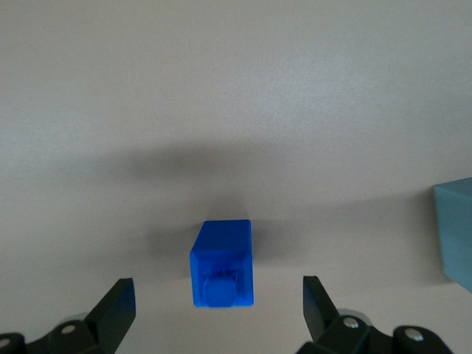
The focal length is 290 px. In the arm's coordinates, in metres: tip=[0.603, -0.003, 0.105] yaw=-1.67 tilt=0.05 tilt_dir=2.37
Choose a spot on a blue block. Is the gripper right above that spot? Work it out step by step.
Blue block: pixel (222, 250)
Where the gripper would land: (228, 240)
Offset right in the picture ≈ -0.004 m
Offset up in the picture ≈ -0.003 m
Picture right, in the arm's axes = (cos(yaw), sin(yaw)) = (cos(-1.67), sin(-1.67)) = (-0.099, -0.995)
Picture up, in the arm's axes = (-sin(yaw), cos(yaw)) = (0.995, -0.099)
Move = offset right · picture right + offset up · picture up = -0.004 · (-0.099, -0.995) + (-0.003) · (0.995, -0.099) = (-0.003, 0.004) m
New position = tip + move = (0.603, -0.003) + (-0.003, 0.004) = (0.600, 0.001) m
Distance to move = √((-0.003)² + 0.004²) = 0.005 m
Lined up (within 0.02 m)? 0.005 < 0.02, so yes
